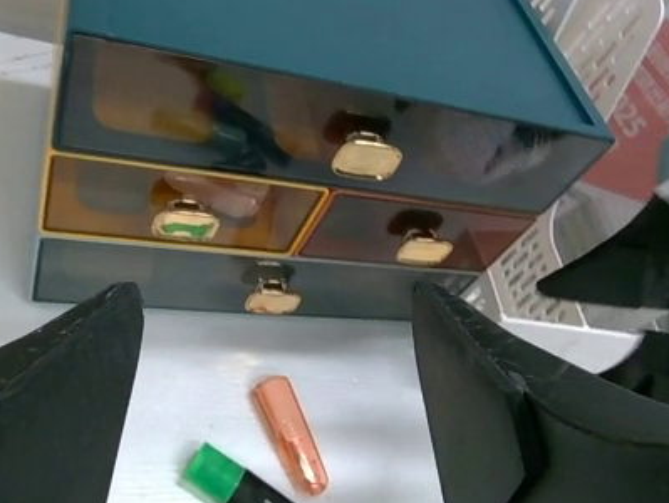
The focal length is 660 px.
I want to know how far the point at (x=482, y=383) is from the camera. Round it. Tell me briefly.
The camera is separated from the point at (x=482, y=383) by 4 inches.

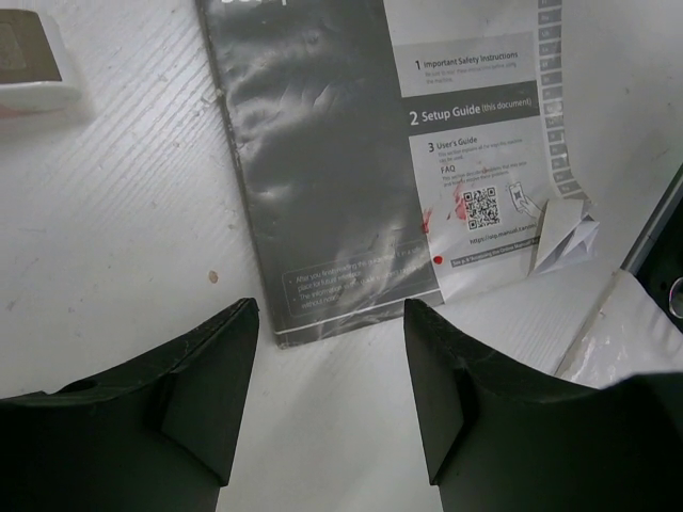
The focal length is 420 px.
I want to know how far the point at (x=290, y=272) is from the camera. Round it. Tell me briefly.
The camera is separated from the point at (x=290, y=272) by 8 inches.

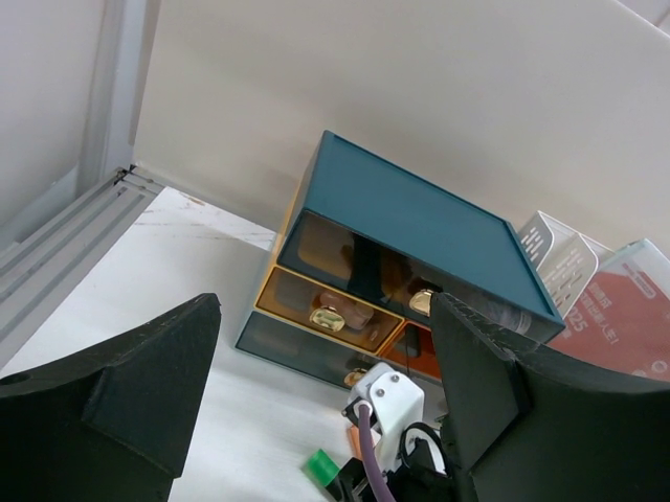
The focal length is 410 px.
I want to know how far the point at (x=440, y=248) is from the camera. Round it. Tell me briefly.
The camera is separated from the point at (x=440, y=248) by 18 inches.

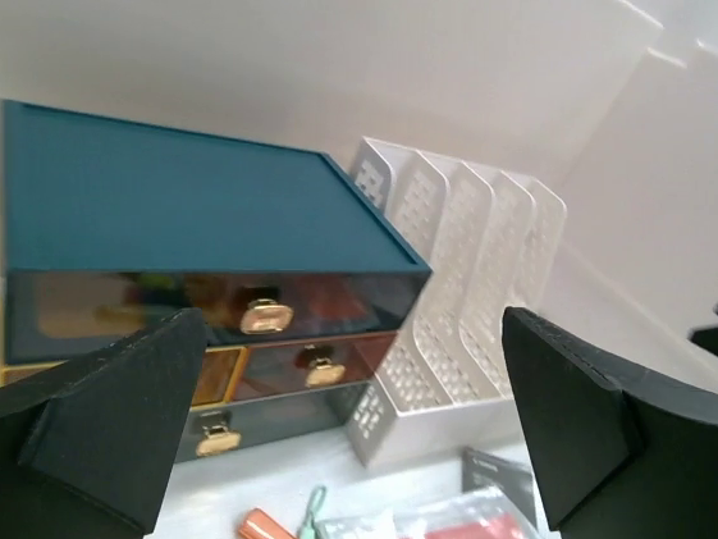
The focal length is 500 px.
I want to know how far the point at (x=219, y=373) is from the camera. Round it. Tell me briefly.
The camera is separated from the point at (x=219, y=373) by 16 inches.

